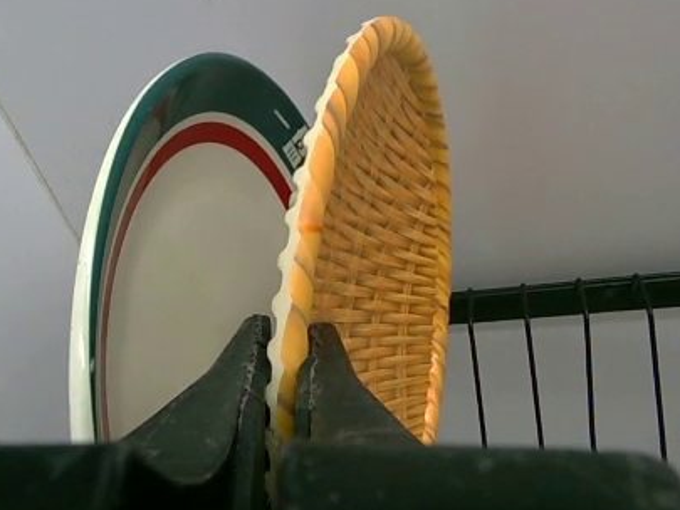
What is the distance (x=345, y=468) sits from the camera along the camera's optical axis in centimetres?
3.3

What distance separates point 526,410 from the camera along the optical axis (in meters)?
0.345

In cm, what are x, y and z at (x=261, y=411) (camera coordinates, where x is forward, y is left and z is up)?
(9.7, 1.2, -2.3)

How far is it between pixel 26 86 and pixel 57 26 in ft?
0.106

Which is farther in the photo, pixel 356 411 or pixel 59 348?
pixel 59 348

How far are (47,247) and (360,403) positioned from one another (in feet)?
0.808

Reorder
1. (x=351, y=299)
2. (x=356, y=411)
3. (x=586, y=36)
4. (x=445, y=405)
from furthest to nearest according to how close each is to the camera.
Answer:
(x=445, y=405) > (x=586, y=36) > (x=351, y=299) > (x=356, y=411)

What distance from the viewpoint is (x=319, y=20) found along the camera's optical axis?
9.51 inches

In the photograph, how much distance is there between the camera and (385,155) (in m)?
0.197

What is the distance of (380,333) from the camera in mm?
214

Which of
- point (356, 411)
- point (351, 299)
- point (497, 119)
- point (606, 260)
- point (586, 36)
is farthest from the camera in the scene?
point (606, 260)

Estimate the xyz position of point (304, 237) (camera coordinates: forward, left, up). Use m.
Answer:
(0.120, 0.006, 0.003)

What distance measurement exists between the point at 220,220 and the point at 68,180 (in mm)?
122

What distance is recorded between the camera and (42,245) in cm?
29.5

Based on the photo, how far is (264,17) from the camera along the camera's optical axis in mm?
243

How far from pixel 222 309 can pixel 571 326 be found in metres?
0.180

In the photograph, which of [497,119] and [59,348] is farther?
[59,348]

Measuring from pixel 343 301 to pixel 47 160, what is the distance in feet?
0.567

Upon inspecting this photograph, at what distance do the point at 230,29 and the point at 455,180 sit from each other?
0.353ft

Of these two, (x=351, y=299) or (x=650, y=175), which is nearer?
(x=351, y=299)

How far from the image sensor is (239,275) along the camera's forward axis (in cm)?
21.8

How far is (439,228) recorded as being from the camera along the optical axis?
242mm

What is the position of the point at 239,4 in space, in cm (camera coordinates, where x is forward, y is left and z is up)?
(24.1, 3.7, 9.2)
